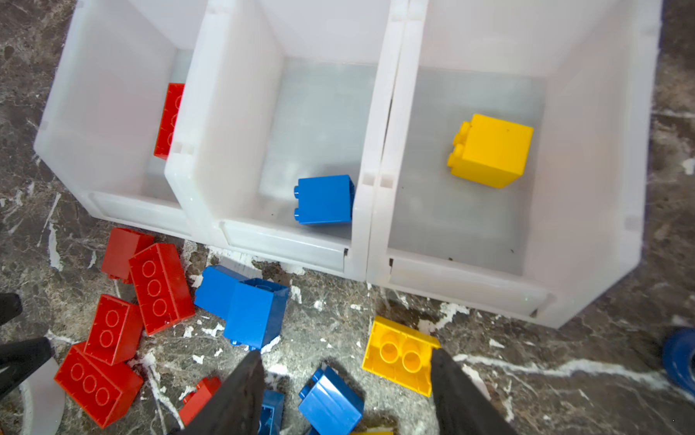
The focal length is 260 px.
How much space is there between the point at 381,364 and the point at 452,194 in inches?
5.07

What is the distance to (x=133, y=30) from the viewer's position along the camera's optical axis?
21.6cm

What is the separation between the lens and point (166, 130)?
229 millimetres

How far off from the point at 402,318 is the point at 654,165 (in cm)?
20.8

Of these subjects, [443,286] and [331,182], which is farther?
[331,182]

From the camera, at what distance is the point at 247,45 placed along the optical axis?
0.18m

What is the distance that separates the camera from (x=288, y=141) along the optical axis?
0.760 feet

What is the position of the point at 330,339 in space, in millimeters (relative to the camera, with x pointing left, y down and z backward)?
(13, 92, -211)

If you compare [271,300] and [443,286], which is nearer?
[443,286]

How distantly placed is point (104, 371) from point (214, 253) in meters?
0.12

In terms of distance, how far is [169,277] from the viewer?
21.7cm

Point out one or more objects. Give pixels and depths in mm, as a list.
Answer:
- upturned yellow lego (399, 354): 182 mm

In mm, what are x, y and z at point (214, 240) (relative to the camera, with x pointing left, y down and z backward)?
(100, 16, -197)

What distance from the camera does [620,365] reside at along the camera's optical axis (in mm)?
178

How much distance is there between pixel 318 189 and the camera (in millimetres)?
189

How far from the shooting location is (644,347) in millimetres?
177

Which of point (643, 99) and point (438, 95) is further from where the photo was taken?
point (438, 95)

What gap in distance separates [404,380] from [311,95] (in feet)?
0.73
